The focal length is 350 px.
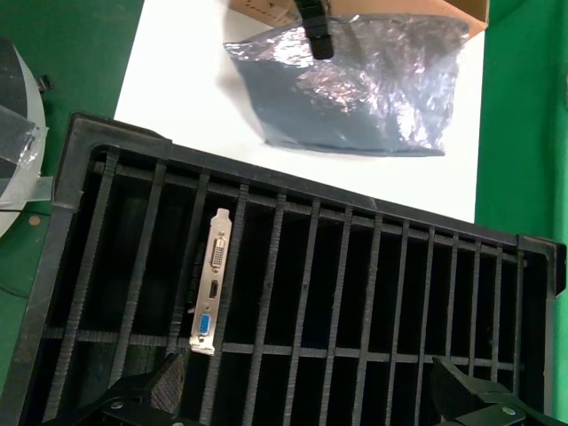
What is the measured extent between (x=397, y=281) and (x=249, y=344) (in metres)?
0.179

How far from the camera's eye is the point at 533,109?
848 millimetres

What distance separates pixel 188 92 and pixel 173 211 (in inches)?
6.50

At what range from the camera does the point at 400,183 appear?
57.1 centimetres

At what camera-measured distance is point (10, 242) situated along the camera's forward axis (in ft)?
3.010

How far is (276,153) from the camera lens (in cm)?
49.5

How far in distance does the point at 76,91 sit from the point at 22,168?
0.339 metres

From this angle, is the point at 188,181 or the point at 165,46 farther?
the point at 165,46

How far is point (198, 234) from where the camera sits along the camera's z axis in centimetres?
33.2

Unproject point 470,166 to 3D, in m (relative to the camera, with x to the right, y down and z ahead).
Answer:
(0.338, -0.089, 0.632)

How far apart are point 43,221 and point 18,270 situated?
0.142m

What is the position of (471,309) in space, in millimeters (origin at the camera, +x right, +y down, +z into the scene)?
(231, 117, 430)

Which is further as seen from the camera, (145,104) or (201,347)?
(145,104)

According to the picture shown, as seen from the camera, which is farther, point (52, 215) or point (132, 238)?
point (132, 238)

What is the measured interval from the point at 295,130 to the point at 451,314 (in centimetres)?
31.1

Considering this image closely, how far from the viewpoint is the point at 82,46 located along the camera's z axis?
1002 millimetres

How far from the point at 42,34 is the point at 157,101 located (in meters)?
0.824

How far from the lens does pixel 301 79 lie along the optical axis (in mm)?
424

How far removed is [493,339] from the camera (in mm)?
439

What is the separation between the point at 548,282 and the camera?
1.464 ft

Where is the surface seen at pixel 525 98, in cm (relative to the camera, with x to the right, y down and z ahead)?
(60.9, -29.8, 87.3)
